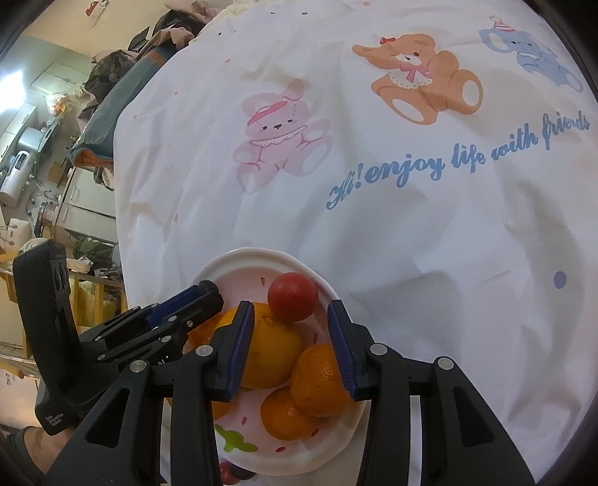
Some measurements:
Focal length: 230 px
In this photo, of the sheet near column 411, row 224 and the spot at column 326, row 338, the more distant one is the spot at column 326, row 338.
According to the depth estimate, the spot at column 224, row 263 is 19.6 cm from the camera.
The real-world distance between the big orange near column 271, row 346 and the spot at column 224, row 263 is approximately 9.3 cm.
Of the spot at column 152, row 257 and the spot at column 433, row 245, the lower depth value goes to the spot at column 433, row 245.
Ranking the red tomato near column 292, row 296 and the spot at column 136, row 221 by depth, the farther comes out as the spot at column 136, row 221.
